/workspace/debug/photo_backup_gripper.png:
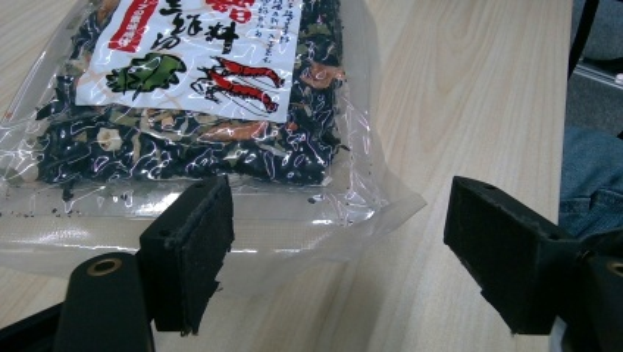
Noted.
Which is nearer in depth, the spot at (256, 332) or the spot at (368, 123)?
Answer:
The spot at (256, 332)
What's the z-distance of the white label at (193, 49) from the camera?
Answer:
Approximately 6.5 inches
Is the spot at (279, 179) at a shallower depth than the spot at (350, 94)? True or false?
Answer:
True
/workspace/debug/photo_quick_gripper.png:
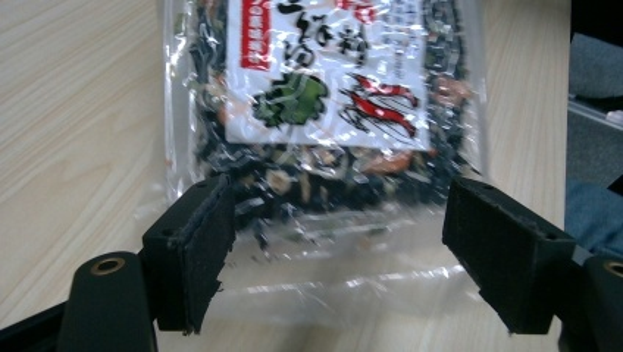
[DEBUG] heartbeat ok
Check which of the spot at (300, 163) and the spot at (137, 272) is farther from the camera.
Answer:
The spot at (300, 163)
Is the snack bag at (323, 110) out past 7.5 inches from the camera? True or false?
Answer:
False
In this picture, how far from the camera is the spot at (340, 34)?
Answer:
Approximately 6.2 inches
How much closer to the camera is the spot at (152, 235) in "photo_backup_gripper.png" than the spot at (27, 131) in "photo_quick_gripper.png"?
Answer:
4.2 inches
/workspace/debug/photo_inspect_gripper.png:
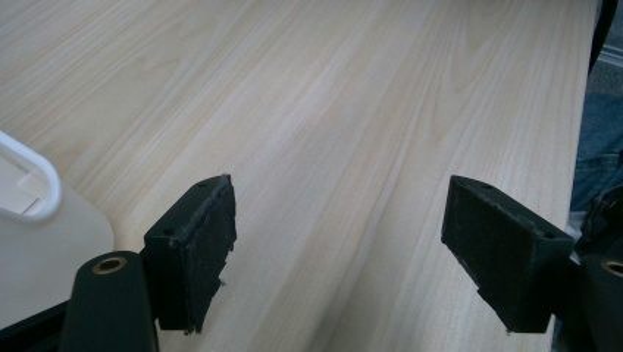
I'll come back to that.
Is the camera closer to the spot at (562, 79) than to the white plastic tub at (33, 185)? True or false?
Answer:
False
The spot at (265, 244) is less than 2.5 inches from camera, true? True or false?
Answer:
False
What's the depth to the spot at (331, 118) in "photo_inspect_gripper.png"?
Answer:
Approximately 7.2 inches
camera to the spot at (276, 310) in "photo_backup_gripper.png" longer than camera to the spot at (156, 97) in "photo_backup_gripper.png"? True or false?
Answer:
False
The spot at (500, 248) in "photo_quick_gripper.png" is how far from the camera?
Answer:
Approximately 3.0 inches
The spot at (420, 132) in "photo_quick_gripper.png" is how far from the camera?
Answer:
Approximately 6.4 inches
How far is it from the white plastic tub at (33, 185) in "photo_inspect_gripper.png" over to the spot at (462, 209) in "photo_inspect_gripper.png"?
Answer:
Approximately 7.3 inches
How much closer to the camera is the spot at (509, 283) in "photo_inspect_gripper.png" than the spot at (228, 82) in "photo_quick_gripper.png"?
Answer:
2.9 inches
